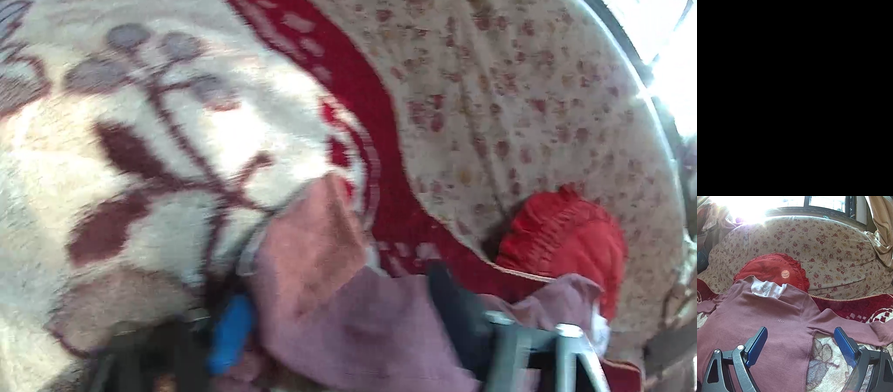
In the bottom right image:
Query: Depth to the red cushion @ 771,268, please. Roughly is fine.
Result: 39 cm
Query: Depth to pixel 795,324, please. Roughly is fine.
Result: 27 cm
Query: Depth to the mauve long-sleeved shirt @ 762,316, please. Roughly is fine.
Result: 29 cm
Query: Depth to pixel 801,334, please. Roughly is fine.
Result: 23 cm
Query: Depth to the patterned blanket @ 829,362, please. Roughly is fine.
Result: 16 cm
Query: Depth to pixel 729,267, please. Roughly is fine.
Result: 52 cm
